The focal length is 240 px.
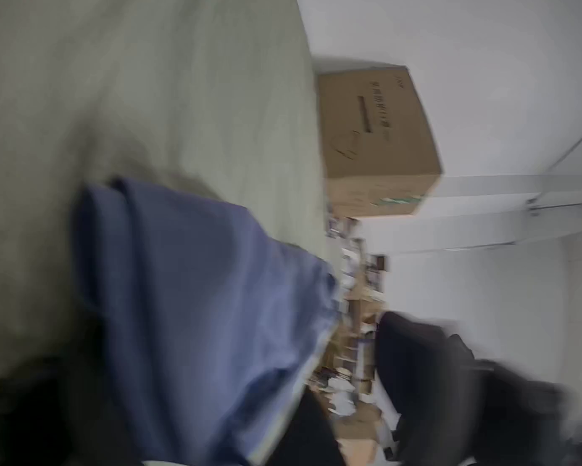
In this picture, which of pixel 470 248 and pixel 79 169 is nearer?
pixel 79 169

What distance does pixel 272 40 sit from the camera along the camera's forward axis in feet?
0.955

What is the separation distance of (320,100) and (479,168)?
6.846ft

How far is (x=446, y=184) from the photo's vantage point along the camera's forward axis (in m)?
2.271

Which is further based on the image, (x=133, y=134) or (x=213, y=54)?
(x=213, y=54)

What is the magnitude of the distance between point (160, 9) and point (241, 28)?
0.137 meters

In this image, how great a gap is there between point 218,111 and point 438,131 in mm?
1847

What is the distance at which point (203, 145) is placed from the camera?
0.131m

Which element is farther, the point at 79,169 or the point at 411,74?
the point at 411,74

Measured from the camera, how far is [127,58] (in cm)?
6.4

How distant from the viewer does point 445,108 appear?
1.189 metres

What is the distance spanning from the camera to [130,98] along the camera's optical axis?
0.072m

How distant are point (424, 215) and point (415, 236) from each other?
1.067ft

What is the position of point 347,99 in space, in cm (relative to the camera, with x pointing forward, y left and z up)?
(96.3, -27.0, 60.1)

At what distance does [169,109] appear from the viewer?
97mm

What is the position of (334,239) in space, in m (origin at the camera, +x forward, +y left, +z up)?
(0.911, -0.166, -0.027)

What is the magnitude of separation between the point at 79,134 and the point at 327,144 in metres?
0.964

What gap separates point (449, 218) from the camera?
9.941 ft

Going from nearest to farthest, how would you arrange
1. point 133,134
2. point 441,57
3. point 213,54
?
1. point 133,134
2. point 213,54
3. point 441,57

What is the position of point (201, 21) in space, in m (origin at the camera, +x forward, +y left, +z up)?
(0.111, 0.059, 0.144)

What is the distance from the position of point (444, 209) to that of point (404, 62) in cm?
233.7

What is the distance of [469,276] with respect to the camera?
2928 mm

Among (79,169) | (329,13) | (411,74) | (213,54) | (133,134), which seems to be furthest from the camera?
(411,74)
